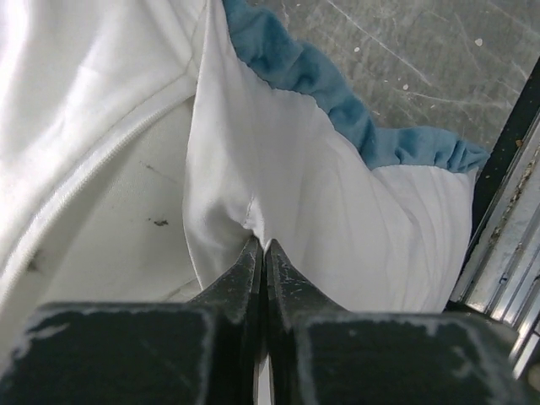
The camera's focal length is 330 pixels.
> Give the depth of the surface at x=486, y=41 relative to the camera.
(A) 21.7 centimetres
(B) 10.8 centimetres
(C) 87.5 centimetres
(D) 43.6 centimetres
D
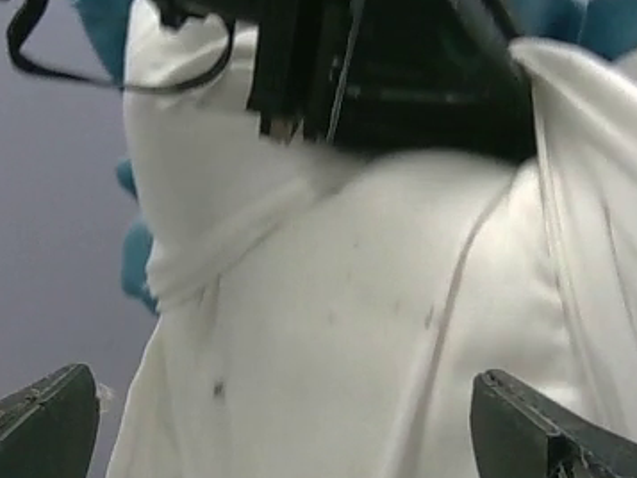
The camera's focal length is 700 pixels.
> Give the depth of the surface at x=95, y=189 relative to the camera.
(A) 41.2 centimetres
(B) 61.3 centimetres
B
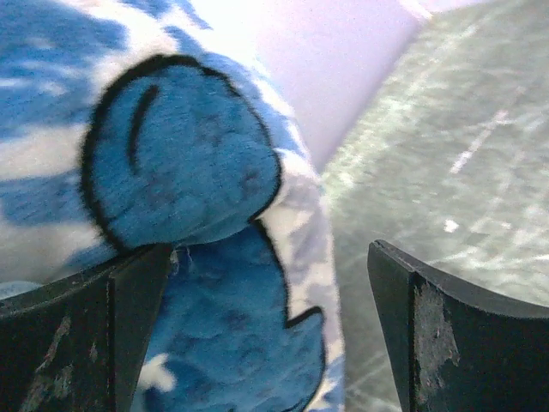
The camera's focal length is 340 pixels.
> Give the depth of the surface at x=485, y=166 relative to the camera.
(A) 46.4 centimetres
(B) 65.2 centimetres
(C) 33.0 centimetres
C
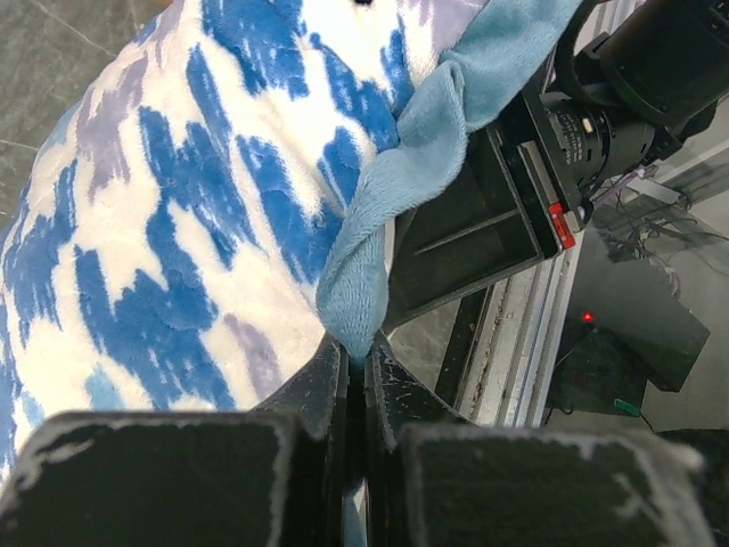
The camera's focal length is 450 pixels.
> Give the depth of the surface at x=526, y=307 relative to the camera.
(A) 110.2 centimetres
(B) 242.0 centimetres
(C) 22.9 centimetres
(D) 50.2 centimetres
D
